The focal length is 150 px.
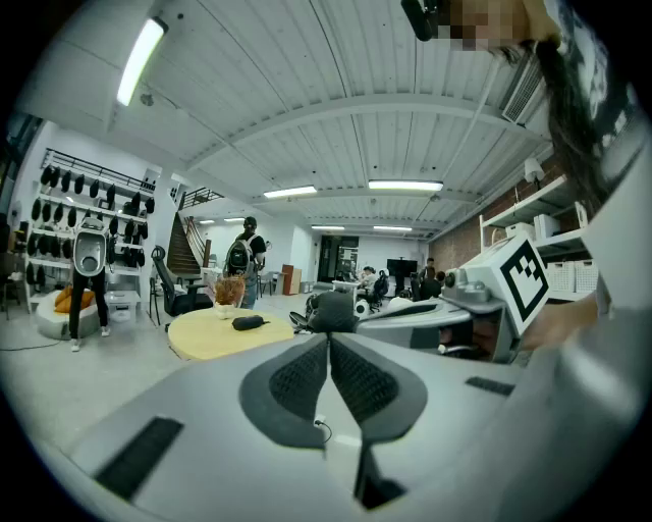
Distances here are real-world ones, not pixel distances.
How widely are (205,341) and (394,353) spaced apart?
688mm

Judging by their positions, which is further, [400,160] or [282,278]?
[282,278]

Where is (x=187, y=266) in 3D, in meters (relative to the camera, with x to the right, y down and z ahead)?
(-4.559, 0.245, 4.031)

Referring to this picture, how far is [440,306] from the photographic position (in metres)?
0.129

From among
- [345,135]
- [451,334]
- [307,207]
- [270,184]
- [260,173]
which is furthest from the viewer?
[307,207]

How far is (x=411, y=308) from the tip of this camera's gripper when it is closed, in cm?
11.4

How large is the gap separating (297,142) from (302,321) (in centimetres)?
277.7

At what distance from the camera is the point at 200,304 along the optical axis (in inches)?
58.44

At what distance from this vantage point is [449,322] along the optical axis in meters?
0.091

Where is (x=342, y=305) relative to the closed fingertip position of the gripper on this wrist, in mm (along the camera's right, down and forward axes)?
(182, 496, 1662)

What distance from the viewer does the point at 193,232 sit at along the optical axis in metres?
4.422

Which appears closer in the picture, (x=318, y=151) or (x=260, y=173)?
(x=318, y=151)

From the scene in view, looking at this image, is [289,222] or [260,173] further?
[289,222]

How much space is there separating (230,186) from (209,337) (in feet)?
13.563

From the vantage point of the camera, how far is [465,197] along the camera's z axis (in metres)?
2.426

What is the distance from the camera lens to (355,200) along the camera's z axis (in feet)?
12.205

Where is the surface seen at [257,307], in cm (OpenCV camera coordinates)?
(-156.1, 108.5, 319.3)

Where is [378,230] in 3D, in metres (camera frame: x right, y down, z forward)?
(1.643, -0.900, 4.698)

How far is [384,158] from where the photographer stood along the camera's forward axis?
2.111 meters

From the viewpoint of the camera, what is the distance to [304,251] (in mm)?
5045

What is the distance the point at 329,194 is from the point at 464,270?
3.534 metres

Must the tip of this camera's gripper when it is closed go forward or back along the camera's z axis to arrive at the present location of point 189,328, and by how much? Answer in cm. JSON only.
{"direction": "forward", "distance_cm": 38.8}

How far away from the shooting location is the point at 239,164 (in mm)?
2492

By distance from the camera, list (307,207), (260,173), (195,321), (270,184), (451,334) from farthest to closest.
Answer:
1. (307,207)
2. (270,184)
3. (260,173)
4. (195,321)
5. (451,334)

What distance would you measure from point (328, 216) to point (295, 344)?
5.157 m

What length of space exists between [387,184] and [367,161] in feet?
1.698

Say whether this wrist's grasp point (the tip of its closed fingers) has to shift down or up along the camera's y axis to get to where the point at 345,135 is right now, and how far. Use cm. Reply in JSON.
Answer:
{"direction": "up", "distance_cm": 175.9}
